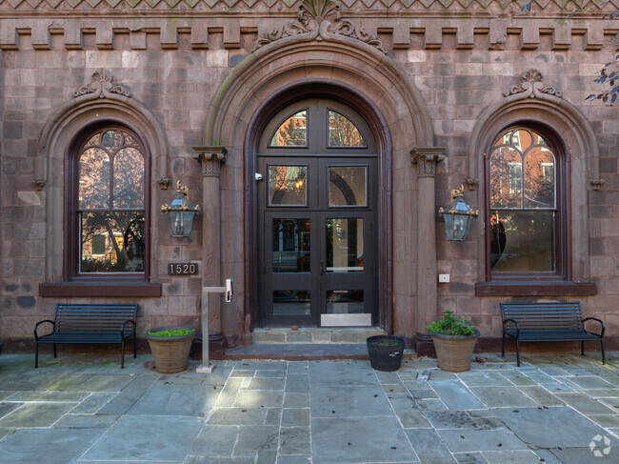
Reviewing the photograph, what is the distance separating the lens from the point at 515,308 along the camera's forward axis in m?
6.71

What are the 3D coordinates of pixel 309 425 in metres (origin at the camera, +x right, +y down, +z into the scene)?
(0.01, 2.16, 4.34)

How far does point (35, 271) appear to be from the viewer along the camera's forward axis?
22.5ft

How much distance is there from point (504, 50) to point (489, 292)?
4289 mm

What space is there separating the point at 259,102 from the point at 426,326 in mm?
4850

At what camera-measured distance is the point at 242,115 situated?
6934 millimetres

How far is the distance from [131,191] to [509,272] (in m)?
7.18

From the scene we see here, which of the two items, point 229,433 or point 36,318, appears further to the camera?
point 36,318

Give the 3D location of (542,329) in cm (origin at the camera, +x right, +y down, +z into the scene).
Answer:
(400, 167, 668)

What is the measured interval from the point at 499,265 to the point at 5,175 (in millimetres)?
9067

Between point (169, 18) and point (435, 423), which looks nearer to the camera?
point (435, 423)

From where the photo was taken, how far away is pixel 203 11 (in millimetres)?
6746

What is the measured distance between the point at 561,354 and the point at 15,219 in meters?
9.83

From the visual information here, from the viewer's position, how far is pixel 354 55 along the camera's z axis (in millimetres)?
6859

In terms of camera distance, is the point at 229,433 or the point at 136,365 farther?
the point at 136,365

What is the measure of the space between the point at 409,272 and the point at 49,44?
7461 mm

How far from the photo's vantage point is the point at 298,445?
3936mm

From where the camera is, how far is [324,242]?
730 cm

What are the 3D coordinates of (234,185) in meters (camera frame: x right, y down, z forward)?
(-1.32, -0.82, 6.84)

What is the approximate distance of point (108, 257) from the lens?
724 centimetres

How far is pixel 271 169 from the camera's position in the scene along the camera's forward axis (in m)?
7.34
